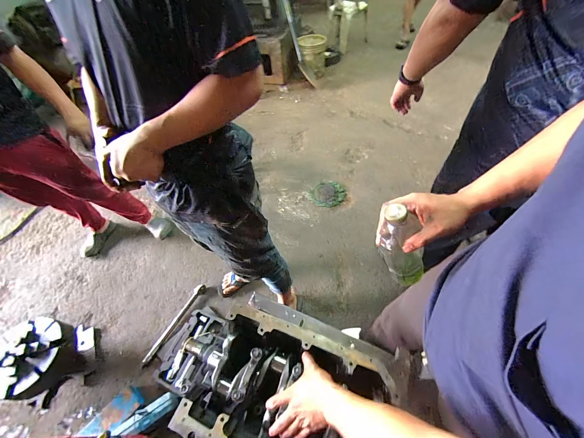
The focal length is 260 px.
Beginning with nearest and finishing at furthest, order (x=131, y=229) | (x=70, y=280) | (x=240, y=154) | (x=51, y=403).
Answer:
(x=240, y=154)
(x=51, y=403)
(x=70, y=280)
(x=131, y=229)

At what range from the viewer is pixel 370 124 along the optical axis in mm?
2228

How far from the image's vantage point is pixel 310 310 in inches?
51.08

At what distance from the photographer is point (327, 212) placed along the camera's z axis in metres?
1.654

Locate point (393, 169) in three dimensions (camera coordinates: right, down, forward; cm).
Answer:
(72.9, -35.4, 186.9)

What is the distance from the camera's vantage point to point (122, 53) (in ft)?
1.524

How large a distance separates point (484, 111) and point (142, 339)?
5.350ft

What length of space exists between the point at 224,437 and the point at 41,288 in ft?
5.310

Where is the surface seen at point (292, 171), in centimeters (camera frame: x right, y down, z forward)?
(0.5, -36.2, 195.8)

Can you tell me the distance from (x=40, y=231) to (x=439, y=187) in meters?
2.367

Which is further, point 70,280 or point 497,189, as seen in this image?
point 70,280

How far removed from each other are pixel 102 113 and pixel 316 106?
2112 mm

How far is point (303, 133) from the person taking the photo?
217.8cm

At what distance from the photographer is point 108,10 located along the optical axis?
416 millimetres

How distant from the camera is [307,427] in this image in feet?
1.553

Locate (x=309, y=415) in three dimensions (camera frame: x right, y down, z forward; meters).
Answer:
(0.032, 0.353, 0.468)

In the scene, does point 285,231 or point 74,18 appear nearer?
point 74,18

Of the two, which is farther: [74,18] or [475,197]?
[74,18]

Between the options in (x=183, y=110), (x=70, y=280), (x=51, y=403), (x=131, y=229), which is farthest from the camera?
(x=131, y=229)

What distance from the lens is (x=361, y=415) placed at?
356 millimetres

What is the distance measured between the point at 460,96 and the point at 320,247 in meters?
1.873

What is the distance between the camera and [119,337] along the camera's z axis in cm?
131.2

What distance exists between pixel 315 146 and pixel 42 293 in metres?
1.990
